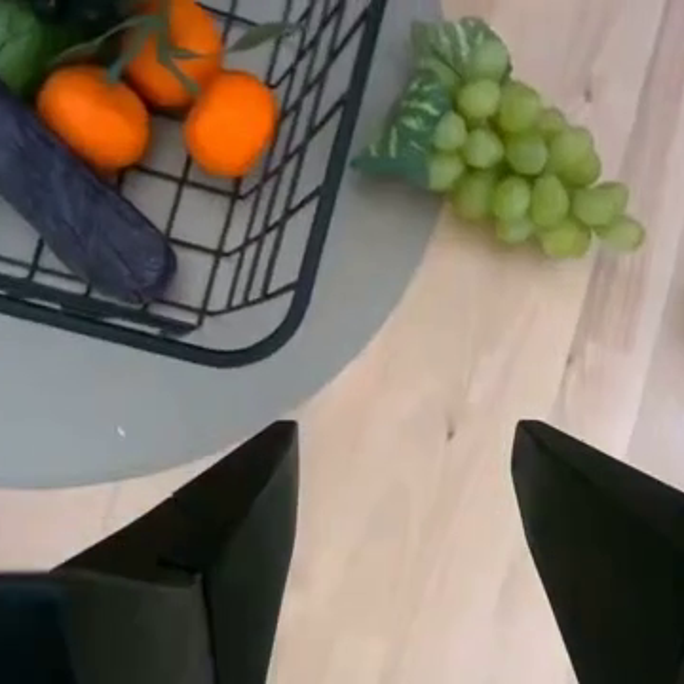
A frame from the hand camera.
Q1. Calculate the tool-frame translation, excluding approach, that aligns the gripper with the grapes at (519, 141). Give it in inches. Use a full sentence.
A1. To center the grapes at (519, 141) on the tool axis, the gripper moves 2.8 in to the right and 1.9 in up.

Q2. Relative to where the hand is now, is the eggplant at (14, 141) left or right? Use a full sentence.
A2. With the gripper as reference, the eggplant at (14, 141) sits to the left.

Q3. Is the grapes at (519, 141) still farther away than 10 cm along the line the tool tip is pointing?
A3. Yes.

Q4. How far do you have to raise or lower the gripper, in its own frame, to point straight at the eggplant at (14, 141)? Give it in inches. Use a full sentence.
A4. The up/down move of the end effector in its own frame that lines it up with the eggplant at (14, 141) is 2.0 in up.

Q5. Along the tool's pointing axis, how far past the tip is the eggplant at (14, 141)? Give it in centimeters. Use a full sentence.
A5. In the gripper's forward direction, the gap from the tips to the eggplant at (14, 141) measures 13.2 cm.

